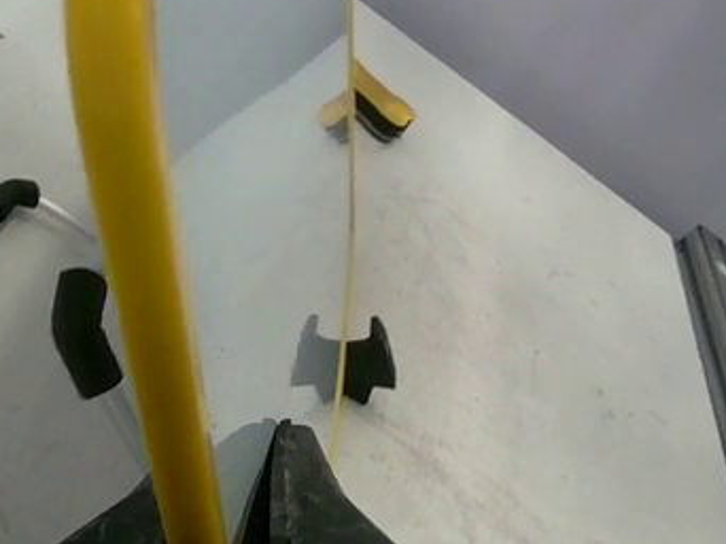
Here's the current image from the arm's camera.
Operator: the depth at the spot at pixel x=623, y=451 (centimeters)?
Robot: 47.6 cm
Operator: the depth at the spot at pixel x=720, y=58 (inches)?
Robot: 30.7 in
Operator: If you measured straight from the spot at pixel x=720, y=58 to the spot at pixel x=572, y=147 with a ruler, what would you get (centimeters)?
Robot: 14.2 cm
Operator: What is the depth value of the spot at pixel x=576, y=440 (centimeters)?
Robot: 45.2 cm
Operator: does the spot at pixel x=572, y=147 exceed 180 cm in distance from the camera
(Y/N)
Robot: N
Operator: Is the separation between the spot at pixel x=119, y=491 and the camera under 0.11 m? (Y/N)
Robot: N
